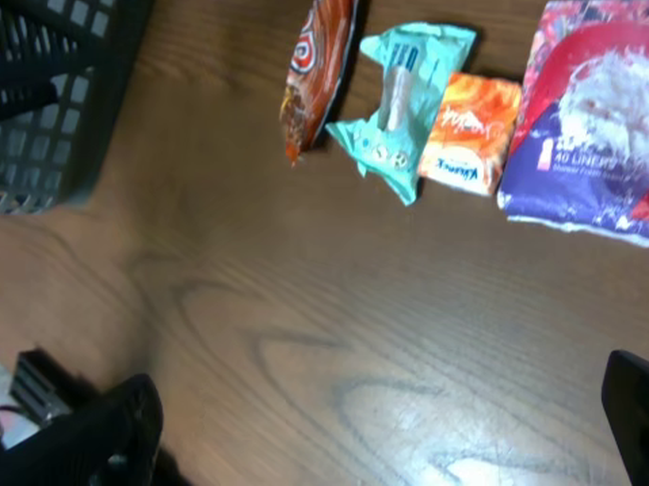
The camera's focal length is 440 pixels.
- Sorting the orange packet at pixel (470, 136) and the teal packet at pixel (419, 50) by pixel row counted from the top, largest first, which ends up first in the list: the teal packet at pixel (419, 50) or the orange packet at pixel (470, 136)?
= the orange packet
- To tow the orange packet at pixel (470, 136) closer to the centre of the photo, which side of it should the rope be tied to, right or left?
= left
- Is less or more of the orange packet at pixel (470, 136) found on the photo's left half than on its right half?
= less
